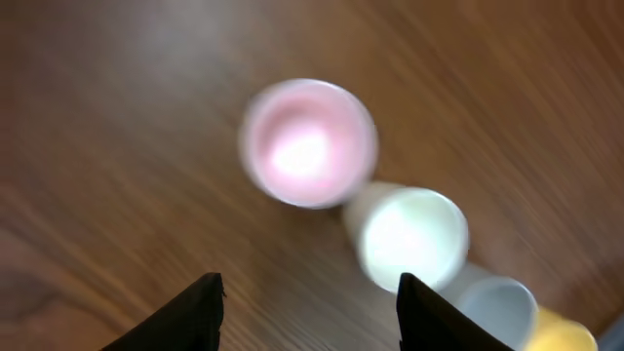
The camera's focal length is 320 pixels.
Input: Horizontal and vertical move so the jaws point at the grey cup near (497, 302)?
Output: Needs 16.1 centimeters right and 14.7 centimeters down to point at the grey cup near (497, 302).
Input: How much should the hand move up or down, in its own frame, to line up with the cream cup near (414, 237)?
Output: The up/down offset of the cream cup near (414, 237) from the tool axis, in the gripper's frame, is 6.8 centimeters down.
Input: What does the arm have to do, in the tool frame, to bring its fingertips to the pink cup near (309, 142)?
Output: The TCP reaches the pink cup near (309, 142) after a tool-frame translation of 0.3 centimeters left, 2.3 centimeters down and 19.1 centimeters forward.
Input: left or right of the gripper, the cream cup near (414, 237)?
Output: Right.
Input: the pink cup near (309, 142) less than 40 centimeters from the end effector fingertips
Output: yes
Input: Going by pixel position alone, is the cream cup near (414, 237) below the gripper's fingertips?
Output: No.
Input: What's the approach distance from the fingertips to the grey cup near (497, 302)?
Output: 12.7 centimeters from the fingertips.
